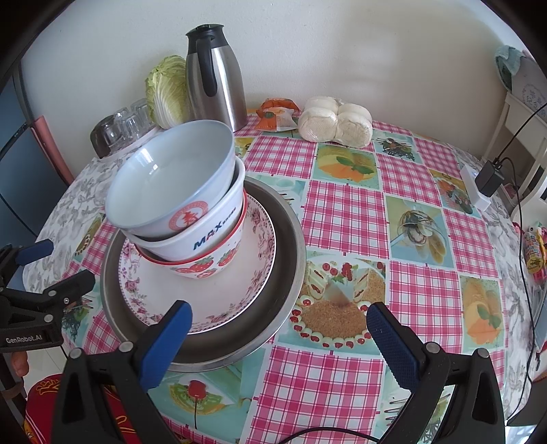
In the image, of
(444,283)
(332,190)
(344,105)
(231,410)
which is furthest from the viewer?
(344,105)

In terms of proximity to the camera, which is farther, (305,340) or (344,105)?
(344,105)

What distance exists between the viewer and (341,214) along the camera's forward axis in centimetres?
29.0

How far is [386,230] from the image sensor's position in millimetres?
272

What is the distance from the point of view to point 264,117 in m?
0.391

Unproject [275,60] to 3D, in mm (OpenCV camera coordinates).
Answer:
(-7, -485, 410)

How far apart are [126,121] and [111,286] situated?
20.54 inches

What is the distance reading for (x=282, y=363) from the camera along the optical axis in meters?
0.190

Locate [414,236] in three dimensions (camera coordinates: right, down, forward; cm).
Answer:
(20.1, -0.6, 26.3)

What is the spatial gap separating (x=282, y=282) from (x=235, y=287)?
0.164 feet

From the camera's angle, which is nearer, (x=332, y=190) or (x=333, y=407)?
(x=333, y=407)

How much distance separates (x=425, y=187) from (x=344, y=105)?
0.239 metres

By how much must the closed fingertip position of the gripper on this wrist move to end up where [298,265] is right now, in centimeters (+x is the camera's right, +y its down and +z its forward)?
(1.8, -1.4, 6.0)

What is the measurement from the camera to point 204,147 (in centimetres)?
15.9

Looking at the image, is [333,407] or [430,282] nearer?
[333,407]

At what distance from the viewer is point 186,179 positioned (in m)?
0.154

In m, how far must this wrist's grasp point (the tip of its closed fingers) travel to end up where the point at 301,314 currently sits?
0.102

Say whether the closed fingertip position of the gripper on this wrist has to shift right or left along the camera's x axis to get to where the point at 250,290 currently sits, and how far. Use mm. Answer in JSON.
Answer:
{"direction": "left", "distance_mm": 26}

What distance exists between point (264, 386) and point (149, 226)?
181mm

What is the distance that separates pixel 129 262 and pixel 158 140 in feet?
0.462

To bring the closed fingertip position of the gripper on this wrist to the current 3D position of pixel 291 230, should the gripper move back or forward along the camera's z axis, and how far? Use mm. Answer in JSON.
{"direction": "forward", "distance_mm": 81}

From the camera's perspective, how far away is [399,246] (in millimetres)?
257

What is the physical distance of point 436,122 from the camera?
1.361 ft

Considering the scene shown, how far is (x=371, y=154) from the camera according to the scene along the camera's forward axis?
1.205ft

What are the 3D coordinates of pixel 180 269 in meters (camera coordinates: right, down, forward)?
(-0.080, 0.024, 0.160)

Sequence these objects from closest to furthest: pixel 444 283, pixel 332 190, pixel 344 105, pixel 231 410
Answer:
pixel 231 410 → pixel 444 283 → pixel 332 190 → pixel 344 105

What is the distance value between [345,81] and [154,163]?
1.741 ft
